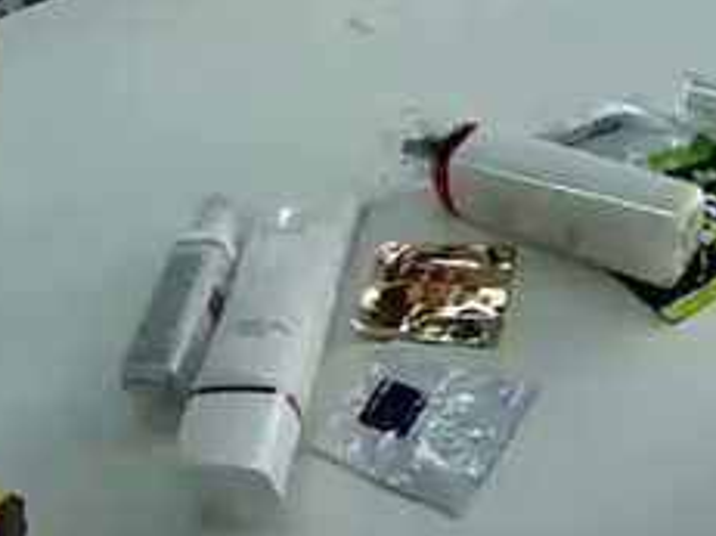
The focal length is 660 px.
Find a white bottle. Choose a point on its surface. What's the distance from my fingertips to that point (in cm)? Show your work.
Where the fingertips would meet: at (399, 443), depth ≈ 12.4 cm
White bottle: at (618, 215), depth ≈ 27.3 cm
Forward = object depth - fingertip depth = 27.3 - 12.4 = 14.9 cm
Right of the fingertips ≈ 9.1 cm
Down from the fingertips ≈ -4.0 cm
Distance = √(forward² + right² + down²) = √(14.9² + 9.1² + (-4.0)²) = 17.9 cm
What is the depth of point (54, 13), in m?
0.86
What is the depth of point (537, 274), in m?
0.29
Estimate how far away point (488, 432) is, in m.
0.23
